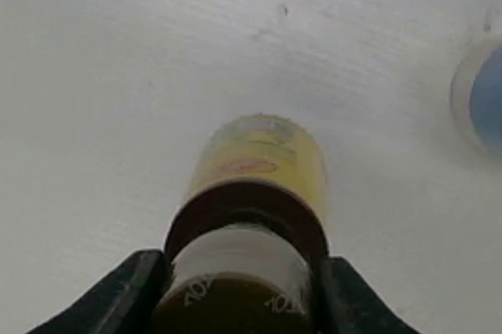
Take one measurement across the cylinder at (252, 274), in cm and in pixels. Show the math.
Real span ≈ 2.4 cm
Endpoints: (171, 268), (313, 280)
Apparent span = √((313 − 171)² + (280 − 268)²) = 143 px
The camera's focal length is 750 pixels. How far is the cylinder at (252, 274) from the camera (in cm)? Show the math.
Distance = focal length × real span / apparent span = 750 × 2.4 / 143 = 12.6 cm
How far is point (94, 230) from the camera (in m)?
0.366
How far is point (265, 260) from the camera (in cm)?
12.2
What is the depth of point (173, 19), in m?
0.349
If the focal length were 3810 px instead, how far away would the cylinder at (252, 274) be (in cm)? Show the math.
Distance = focal length × real span / apparent span = 3810 × 2.4 / 143 = 63.9 cm
